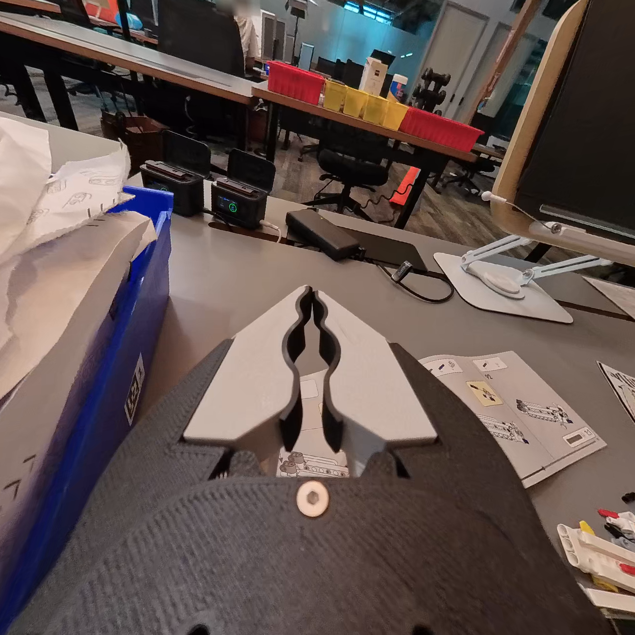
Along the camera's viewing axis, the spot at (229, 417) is 6.9 cm out.
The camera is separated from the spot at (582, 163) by 30.1 cm.
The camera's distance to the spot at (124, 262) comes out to 12.7 cm.
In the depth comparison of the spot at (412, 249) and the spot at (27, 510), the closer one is the spot at (27, 510).
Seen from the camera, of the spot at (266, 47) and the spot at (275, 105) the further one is the spot at (266, 47).
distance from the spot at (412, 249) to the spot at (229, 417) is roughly 52.6 cm
